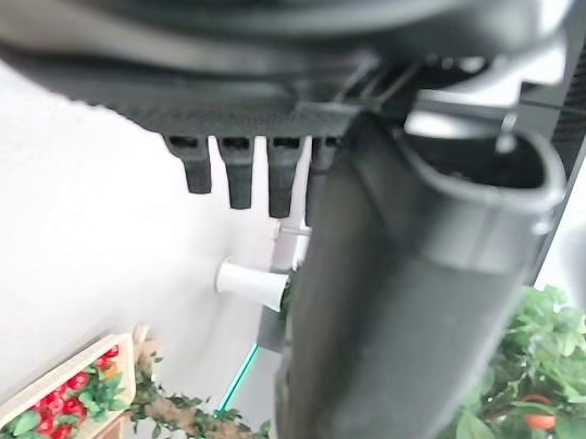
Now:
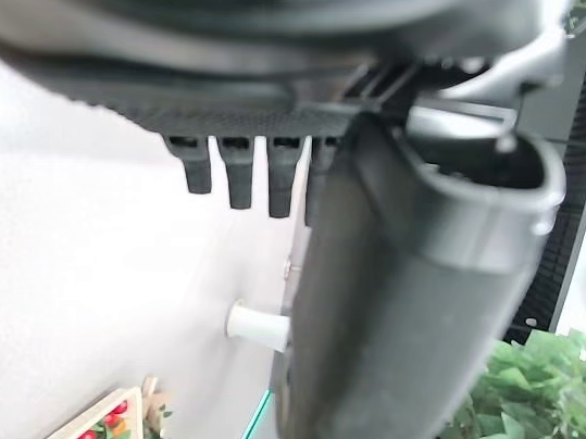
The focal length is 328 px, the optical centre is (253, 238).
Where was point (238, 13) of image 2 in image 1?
on the gripper
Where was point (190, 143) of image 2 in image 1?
on the gripper
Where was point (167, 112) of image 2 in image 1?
on the gripper
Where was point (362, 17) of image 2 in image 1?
on the gripper
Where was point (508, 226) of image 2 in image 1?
on the gripper
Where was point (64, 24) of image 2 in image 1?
on the gripper
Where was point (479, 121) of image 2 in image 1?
moved
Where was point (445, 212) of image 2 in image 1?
on the gripper
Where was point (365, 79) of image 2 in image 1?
on the gripper
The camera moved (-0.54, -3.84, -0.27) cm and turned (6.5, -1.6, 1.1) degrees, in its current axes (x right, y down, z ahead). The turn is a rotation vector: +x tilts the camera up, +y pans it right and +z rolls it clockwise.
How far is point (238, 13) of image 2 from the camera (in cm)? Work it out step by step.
In image 1: it moves with the camera, so can't triangulate
Depth by eye: about 4.5 cm
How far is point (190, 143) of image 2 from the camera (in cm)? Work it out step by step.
In image 1: it moves with the camera, so can't triangulate
Depth by eye: about 13.0 cm
